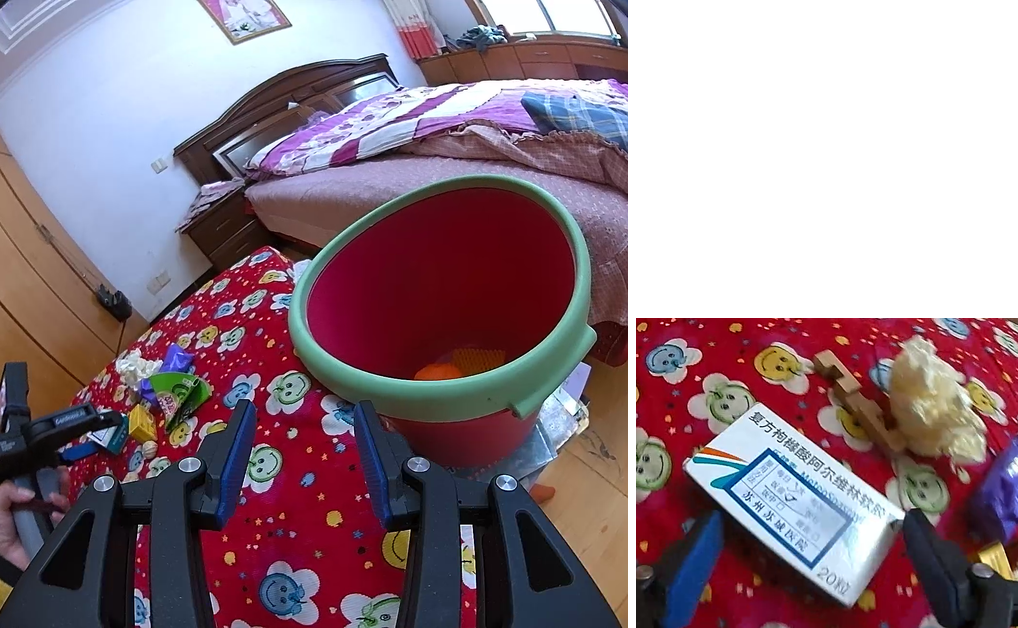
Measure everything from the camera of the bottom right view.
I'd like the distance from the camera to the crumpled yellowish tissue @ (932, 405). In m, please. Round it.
0.13 m
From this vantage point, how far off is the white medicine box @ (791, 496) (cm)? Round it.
12 cm
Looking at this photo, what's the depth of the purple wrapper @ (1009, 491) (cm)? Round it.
13 cm
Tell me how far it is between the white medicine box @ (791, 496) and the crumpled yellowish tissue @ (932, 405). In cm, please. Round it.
8 cm
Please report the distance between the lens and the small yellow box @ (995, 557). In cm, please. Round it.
12 cm
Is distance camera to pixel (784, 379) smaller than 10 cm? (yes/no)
no
